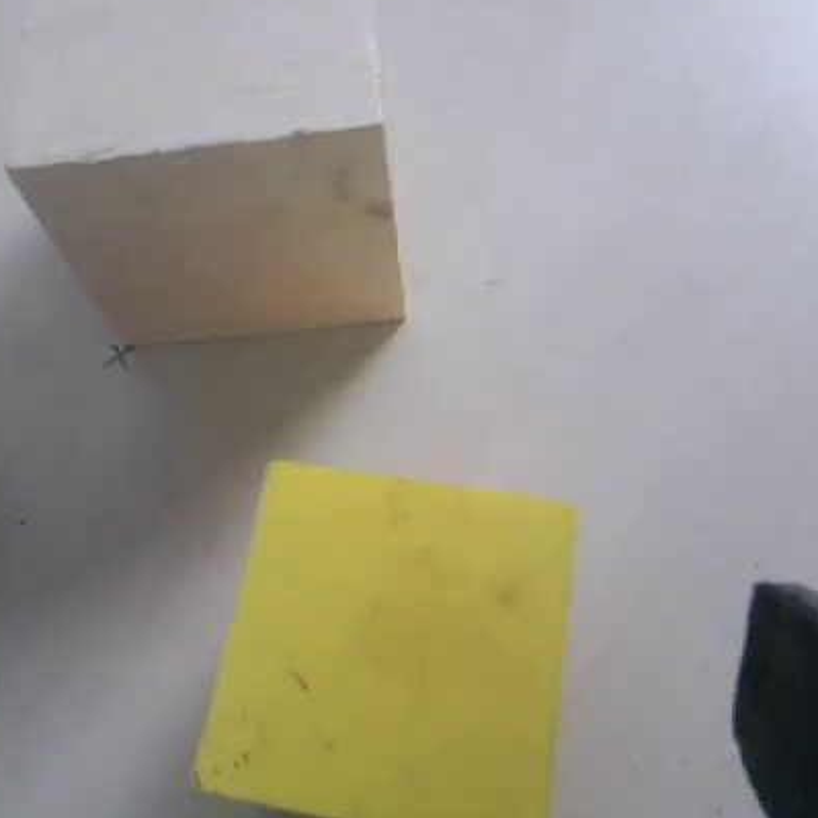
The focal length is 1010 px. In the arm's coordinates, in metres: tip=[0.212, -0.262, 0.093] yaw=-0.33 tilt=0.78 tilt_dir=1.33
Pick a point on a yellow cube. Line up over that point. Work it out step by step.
Yellow cube: at (390, 687)
Where the gripper would land: (400, 699)
Gap right in the image ≈ -0.002 m
Gap up in the image ≈ 0.002 m
Image right, in the arm's axes = (cos(yaw), sin(yaw)) = (cos(-0.33), sin(-0.33)) = (0.946, -0.324)
Image up, in the arm's axes = (-sin(yaw), cos(yaw)) = (0.324, 0.946)
Move = gap right × image right + gap up × image up = -0.002 × (0.946, -0.324) + 0.002 × (0.324, 0.946) = (-0.001, 0.003) m
New position = tip + move = (0.212, -0.262) + (-0.001, 0.003) = (0.211, -0.259) m
Distance to move = √((-0.001)² + 0.003²) = 0.003 m
Lined up already (within 0.02 m)? 0.003 < 0.02, so yes
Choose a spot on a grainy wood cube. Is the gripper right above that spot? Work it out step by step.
Grainy wood cube: at (197, 158)
Where the gripper would land: (400, 699)
Gap right in the image ≈ -0.041 m
Gap up in the image ≈ 0.108 m
Image right, in the arm's axes = (cos(yaw), sin(yaw)) = (cos(-0.33), sin(-0.33)) = (0.946, -0.324)
Image up, in the arm's axes = (-sin(yaw), cos(yaw)) = (0.324, 0.946)
Move = gap right × image right + gap up × image up = -0.041 × (0.946, -0.324) + 0.108 × (0.324, 0.946) = (-0.004, 0.115) m
New position = tip + move = (0.212, -0.262) + (-0.004, 0.115) = (0.208, -0.147) m
Distance to move = √((-0.004)² + 0.115²) = 0.115 m
Lined up (within 0.02 m)? 0.115 ≥ 0.02, so no
